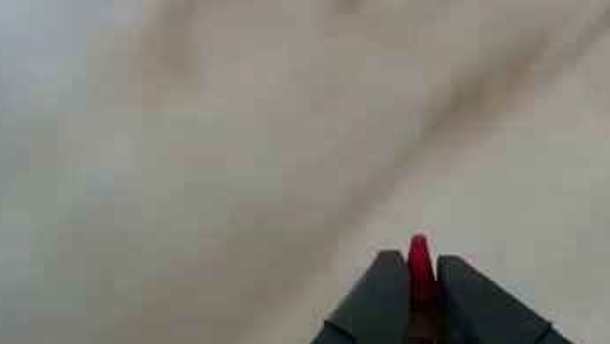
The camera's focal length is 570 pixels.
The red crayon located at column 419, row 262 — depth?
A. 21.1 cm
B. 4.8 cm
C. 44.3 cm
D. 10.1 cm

D

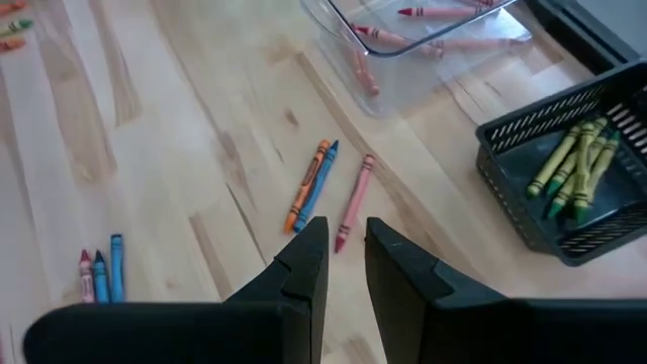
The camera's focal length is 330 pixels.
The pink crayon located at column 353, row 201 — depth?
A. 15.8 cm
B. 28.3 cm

B

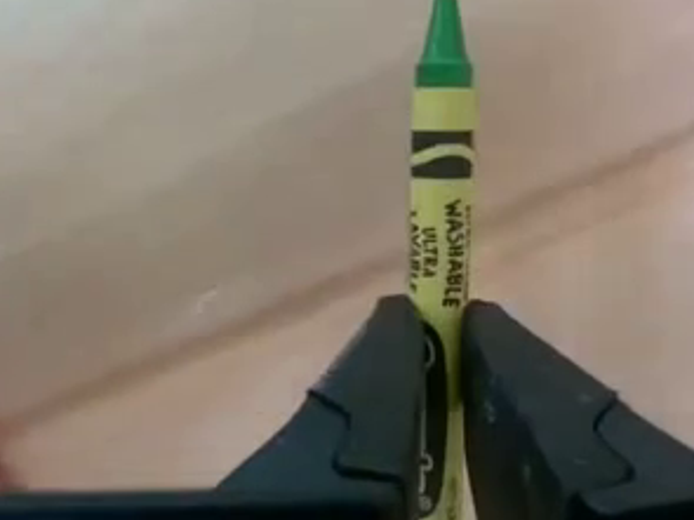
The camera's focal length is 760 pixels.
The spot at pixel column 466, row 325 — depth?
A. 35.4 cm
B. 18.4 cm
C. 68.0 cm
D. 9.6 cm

D

